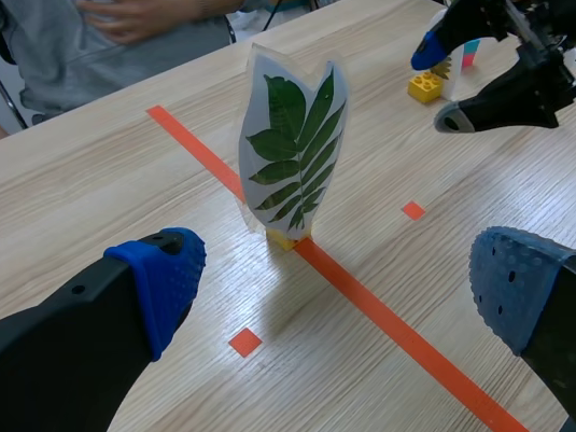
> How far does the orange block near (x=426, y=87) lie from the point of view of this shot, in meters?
about 0.55 meters
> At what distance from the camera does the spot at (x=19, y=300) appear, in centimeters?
about 37 centimeters
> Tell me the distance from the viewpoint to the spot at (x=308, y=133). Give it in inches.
about 10 inches
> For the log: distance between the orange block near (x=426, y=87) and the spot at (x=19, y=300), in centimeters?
about 51 centimeters
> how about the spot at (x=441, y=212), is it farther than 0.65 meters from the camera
no
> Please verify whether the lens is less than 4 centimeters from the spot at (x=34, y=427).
no
